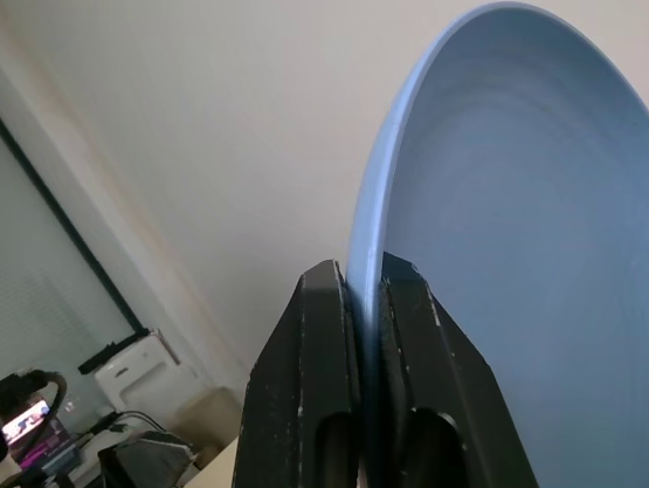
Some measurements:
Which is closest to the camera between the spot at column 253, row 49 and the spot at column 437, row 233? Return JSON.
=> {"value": "spot at column 437, row 233"}
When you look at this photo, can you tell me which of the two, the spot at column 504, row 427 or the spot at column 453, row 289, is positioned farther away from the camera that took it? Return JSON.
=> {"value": "spot at column 453, row 289"}
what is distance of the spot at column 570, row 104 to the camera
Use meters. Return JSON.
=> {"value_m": 0.174}
